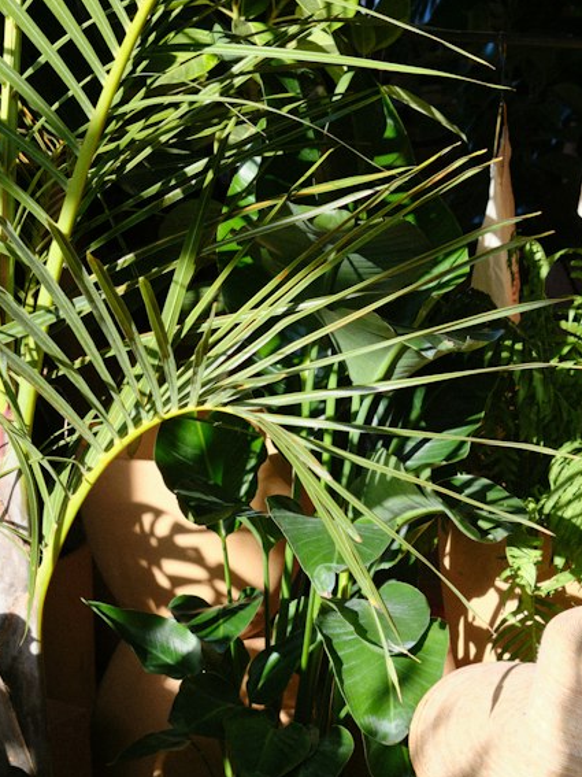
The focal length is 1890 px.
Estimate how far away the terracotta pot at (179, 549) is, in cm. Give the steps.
Edges: (90, 490), (291, 490)
Physical span ≈ 30.0 cm
Span in pixels = 291 − 90 = 201 px
Depth = focal length × physical span / span in pixels = 1890 × 30.0 / 201 = 282.1 cm
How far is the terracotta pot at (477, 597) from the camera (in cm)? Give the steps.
Edges: (453, 526), (456, 668)
Physical span ≈ 21.5 cm
Span in pixels = √((456 − 453)² + (668 − 526)²) = 142 px
Depth = focal length × physical span / span in pixels = 1890 × 21.5 / 142 = 286.2 cm
